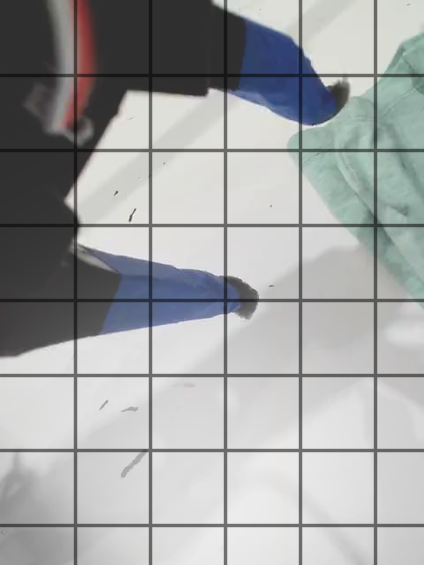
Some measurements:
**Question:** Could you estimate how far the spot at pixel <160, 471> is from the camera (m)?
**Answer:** around 0.186 m

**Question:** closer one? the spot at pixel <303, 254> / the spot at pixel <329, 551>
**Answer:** the spot at pixel <329, 551>

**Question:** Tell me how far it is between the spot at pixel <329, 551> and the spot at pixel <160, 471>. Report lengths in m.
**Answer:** around 0.075 m

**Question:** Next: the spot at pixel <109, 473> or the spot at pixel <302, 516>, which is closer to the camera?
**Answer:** the spot at pixel <302, 516>

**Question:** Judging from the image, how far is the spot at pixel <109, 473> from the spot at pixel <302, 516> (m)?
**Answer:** around 0.091 m

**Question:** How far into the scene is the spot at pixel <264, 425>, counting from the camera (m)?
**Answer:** around 0.175 m

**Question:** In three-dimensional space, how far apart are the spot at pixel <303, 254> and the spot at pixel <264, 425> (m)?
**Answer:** around 0.085 m

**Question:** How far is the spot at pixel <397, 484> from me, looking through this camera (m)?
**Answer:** around 0.144 m

